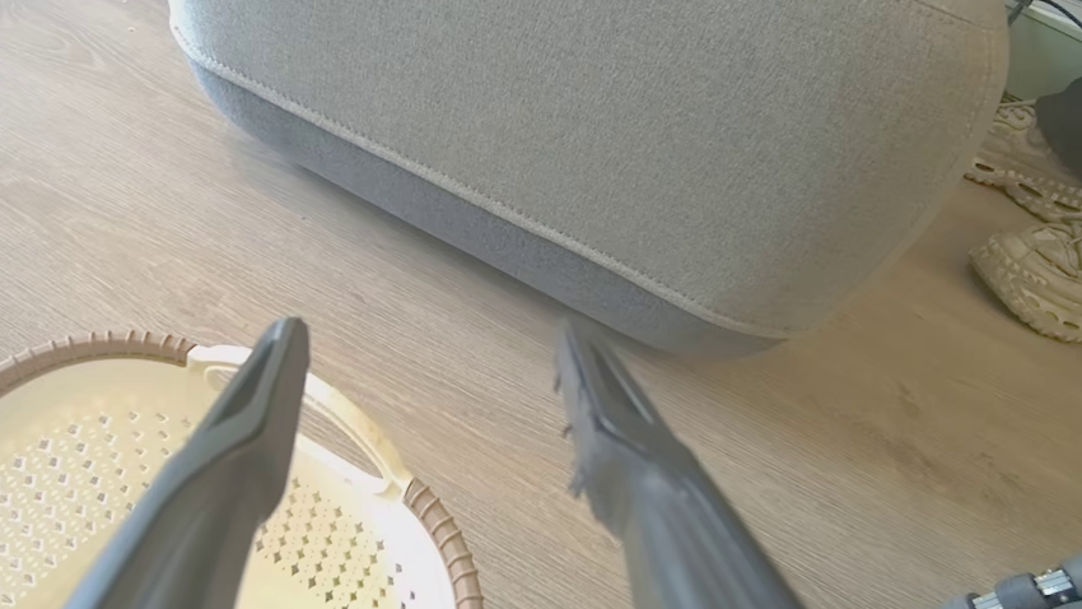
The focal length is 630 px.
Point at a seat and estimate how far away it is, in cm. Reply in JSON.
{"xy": [583, 37], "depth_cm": 36.8}
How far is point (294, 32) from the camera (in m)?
0.448
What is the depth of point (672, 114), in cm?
36.7
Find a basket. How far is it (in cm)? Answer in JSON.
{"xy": [456, 586], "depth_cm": 24.0}
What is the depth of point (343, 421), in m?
0.257
